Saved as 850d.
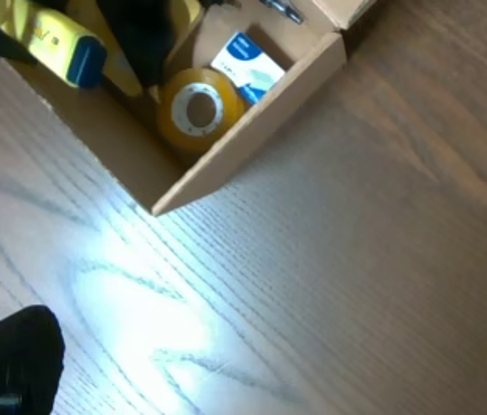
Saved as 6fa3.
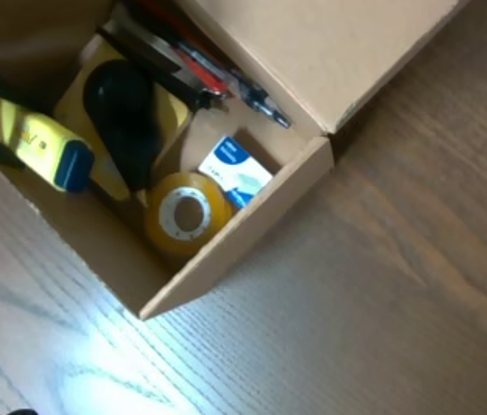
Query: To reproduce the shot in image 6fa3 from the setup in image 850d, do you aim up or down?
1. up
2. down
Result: 1
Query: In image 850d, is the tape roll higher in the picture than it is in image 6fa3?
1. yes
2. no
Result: 1
